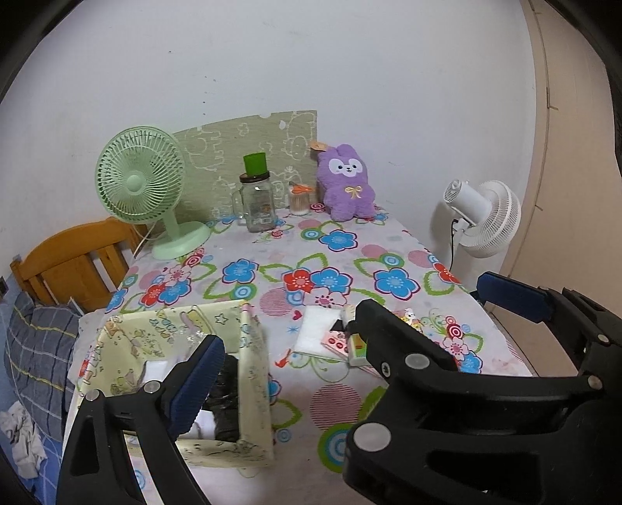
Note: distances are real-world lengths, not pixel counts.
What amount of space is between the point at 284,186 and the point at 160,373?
0.57 meters

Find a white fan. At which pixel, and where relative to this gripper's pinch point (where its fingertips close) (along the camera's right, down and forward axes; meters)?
(482, 217), offset (0.545, -0.209, 0.487)

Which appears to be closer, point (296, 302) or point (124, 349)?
point (124, 349)

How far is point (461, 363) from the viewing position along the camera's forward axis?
0.825 feet

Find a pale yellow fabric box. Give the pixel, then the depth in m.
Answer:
(248, 373), 0.175 m

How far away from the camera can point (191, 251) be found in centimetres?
52.0

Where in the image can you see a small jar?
(299, 200)

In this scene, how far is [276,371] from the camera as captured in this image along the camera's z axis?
0.27 m

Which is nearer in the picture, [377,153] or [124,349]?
[124,349]

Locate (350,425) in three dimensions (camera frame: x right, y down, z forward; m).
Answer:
(0.039, 0.162, 0.213)

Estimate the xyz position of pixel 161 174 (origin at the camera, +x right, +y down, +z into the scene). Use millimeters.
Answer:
(-291, -186, 365)

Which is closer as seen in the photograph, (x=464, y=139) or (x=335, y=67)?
(x=335, y=67)

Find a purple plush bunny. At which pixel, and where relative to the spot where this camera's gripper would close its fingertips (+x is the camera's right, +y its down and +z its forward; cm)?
[345,182], offset (8.0, -25.5, 42.9)

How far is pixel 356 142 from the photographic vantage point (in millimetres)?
615

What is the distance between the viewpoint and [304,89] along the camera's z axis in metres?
0.50

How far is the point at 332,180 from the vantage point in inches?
22.37

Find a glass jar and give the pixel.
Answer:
(256, 205)

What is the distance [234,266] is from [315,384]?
0.29 meters

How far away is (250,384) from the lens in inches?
6.60

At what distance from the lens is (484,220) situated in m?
0.62

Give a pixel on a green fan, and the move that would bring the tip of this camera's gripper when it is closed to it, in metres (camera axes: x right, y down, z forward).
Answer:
(143, 186), offset (-0.326, -0.198, 0.223)

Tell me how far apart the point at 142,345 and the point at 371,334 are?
297 millimetres

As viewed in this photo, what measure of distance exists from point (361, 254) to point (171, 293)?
0.38 m
